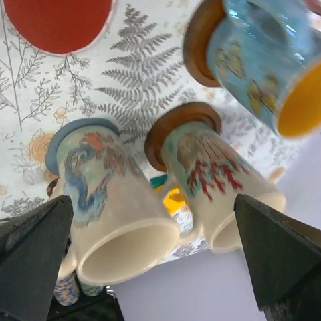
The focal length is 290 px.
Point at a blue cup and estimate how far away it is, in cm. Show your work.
Location: (283, 67)
Endpoints: (240, 102), (309, 24)
Apparent size = sqrt((309 - 240)^2 + (102 - 24)^2) = 104 px
True size ≈ 8.4 cm
Depth = focal length * true size / apparent size = 290 * 8.4 / 104 = 23.4 cm
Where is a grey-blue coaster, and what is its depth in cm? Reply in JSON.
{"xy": [58, 137], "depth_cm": 30.7}
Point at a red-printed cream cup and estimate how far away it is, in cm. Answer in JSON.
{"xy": [209, 181], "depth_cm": 29.8}
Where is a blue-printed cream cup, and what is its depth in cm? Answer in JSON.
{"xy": [109, 201], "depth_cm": 23.3}
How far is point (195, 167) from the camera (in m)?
0.316
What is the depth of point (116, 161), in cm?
27.1
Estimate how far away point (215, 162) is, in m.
0.308
